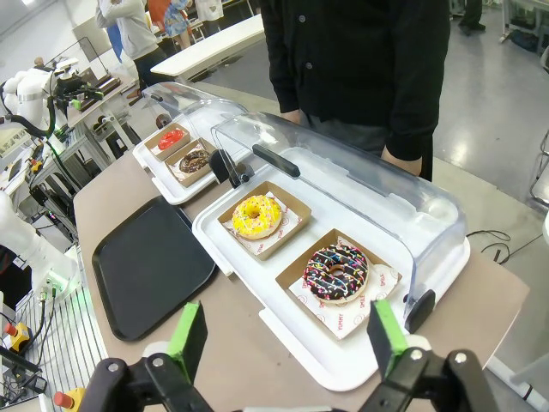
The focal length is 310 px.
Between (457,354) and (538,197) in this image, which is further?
(538,197)

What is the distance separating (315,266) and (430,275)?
16.8cm

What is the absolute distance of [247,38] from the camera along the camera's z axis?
5.191ft

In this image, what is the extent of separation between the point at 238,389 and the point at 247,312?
0.425 ft

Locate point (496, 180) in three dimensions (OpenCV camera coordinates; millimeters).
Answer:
(1075, -167, 1209)

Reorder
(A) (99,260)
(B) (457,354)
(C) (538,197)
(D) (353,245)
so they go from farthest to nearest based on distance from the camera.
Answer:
(C) (538,197), (A) (99,260), (D) (353,245), (B) (457,354)

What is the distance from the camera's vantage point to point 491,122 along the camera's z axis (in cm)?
142.9

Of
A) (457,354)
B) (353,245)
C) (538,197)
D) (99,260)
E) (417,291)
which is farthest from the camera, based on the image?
(538,197)

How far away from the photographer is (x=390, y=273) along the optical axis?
41.2 centimetres

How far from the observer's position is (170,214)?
0.749m

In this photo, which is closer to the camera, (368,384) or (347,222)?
(368,384)

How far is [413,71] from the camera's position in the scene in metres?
0.430

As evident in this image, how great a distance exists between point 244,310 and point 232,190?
0.852ft

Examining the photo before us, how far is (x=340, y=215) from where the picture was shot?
527mm

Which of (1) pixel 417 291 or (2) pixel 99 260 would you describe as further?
(2) pixel 99 260

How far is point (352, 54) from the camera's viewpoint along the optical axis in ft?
1.592

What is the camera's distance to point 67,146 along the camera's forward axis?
1.876 m

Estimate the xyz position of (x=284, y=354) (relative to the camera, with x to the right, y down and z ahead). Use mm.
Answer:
(21, 198, 419)

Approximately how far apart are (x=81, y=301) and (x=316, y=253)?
715 mm

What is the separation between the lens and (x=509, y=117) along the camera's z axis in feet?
4.539

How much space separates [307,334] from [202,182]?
0.456 metres

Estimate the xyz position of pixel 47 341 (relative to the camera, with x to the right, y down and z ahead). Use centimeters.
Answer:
(-67.1, 37.8, 72.2)

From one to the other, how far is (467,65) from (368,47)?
213.5cm
